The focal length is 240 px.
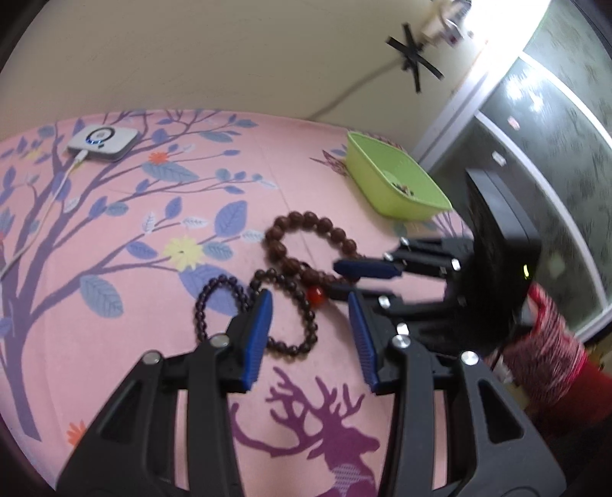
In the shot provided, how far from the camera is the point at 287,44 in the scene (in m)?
0.273

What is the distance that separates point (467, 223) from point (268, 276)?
0.643 meters

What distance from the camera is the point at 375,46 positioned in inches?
12.57

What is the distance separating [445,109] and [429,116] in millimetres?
67

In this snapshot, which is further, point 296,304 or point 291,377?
point 296,304

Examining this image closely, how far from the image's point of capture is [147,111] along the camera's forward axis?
0.848 feet

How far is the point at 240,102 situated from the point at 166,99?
4.95 inches

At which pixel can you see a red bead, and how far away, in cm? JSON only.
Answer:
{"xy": [316, 296], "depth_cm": 18.9}

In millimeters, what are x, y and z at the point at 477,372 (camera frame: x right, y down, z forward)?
(54, 41, 52)

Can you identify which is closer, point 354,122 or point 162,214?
point 162,214

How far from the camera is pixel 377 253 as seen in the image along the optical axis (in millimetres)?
271

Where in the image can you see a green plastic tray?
(394,183)

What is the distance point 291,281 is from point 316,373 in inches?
3.03

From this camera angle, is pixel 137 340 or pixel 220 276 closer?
pixel 137 340

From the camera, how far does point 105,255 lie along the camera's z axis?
13.3 cm

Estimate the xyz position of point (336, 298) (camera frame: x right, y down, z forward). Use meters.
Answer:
(0.023, 0.045, 0.191)

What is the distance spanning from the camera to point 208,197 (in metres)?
0.216

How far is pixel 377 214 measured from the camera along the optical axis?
0.326 m

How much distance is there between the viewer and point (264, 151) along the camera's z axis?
312mm

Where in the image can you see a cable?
[80,155]
